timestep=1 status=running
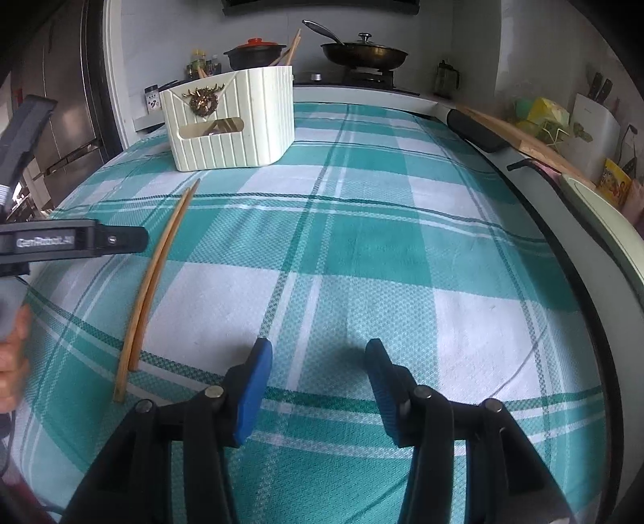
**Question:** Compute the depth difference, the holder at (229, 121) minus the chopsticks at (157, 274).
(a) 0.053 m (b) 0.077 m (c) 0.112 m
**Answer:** b

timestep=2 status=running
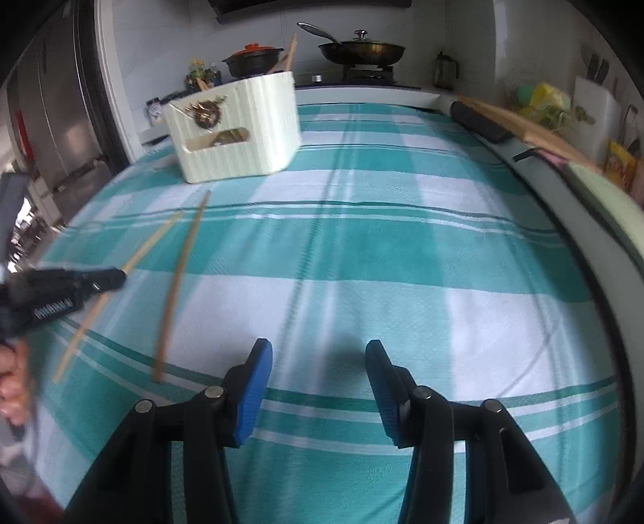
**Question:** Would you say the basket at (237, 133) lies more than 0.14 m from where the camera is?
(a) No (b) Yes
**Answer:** b

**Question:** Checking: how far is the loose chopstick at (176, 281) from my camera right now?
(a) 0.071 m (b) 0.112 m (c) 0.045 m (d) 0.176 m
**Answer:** d

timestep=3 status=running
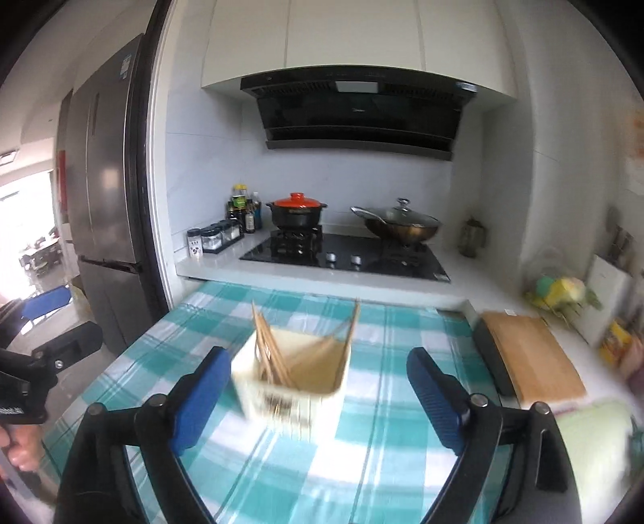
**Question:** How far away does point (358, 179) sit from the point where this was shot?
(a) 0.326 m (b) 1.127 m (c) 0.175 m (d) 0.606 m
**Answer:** b

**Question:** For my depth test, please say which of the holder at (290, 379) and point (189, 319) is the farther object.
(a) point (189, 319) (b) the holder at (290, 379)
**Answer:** a

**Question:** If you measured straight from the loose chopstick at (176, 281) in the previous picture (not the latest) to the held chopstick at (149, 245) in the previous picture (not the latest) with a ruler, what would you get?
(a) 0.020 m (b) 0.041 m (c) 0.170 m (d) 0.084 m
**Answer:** d

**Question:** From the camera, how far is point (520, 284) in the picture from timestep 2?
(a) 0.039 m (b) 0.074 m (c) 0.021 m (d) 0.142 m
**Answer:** d

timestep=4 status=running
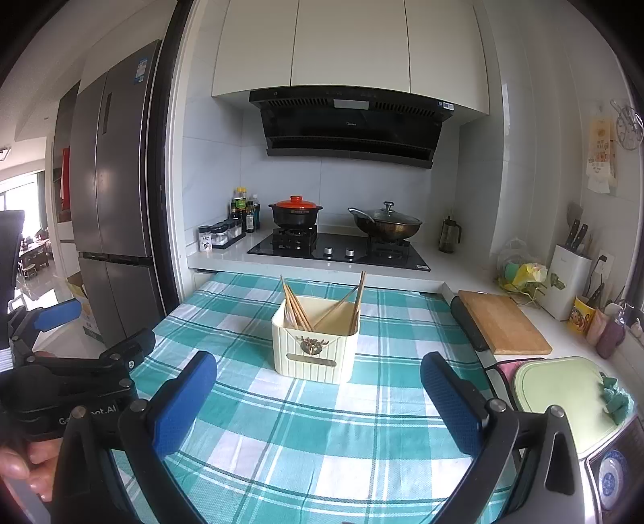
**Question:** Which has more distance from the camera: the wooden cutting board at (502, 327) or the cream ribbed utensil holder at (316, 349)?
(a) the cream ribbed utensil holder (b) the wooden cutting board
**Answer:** b

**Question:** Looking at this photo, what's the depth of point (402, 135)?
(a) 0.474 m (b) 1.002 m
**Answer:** b

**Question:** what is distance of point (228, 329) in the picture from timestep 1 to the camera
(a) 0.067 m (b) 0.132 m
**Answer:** b

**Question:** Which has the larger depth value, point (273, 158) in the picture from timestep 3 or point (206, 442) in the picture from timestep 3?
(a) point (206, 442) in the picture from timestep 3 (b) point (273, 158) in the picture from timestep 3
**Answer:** b

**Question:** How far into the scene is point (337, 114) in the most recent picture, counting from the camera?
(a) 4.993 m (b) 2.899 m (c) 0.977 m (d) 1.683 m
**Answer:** c

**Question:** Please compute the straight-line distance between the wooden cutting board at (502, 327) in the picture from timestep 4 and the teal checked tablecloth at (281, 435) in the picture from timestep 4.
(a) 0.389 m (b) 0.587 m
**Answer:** b

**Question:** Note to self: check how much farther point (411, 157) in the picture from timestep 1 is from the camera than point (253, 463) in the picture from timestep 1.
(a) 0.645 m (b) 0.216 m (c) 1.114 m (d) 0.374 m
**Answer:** b

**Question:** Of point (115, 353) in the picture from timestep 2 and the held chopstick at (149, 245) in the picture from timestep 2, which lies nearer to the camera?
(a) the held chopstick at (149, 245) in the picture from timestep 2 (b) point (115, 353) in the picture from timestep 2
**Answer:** b

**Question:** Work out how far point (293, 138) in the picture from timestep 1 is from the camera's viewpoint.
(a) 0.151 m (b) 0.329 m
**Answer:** b

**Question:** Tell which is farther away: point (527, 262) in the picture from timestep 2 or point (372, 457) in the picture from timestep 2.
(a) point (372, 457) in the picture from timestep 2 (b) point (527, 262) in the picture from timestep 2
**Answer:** b

